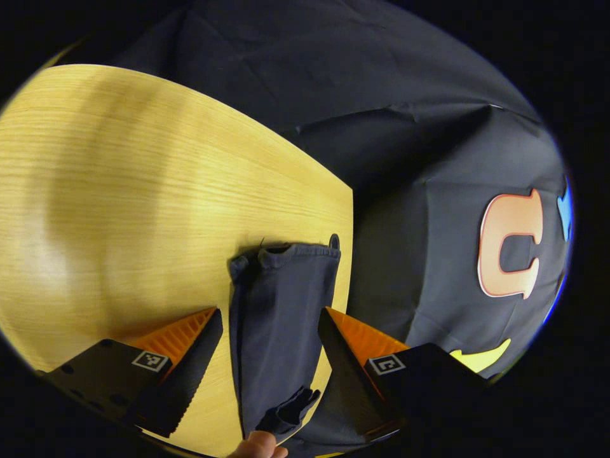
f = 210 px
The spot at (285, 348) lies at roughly 226 millimetres from the camera.
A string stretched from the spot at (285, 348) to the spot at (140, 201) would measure 253 millimetres.
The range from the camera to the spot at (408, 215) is 428 millimetres.
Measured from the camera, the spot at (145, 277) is 100 millimetres away.
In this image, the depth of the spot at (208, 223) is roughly 149 millimetres.
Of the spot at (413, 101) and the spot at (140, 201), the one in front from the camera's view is the spot at (140, 201).
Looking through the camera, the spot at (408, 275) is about 418 millimetres away.
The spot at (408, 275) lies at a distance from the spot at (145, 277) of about 478 millimetres.
